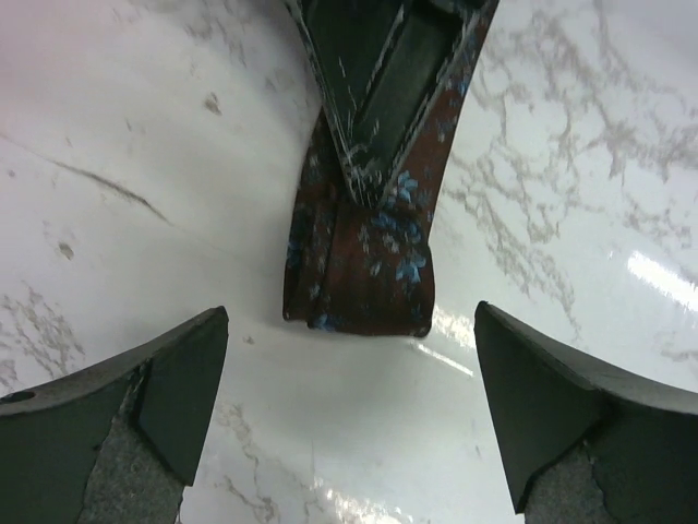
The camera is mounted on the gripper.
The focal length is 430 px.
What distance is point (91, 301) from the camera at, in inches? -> 6.6 inches
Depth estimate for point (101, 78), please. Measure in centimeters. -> 18.1 centimeters
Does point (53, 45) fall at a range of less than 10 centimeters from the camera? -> nope
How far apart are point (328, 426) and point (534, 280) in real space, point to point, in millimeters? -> 117 millimeters
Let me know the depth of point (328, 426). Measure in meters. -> 0.177 meters
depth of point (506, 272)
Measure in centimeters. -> 20.3 centimeters
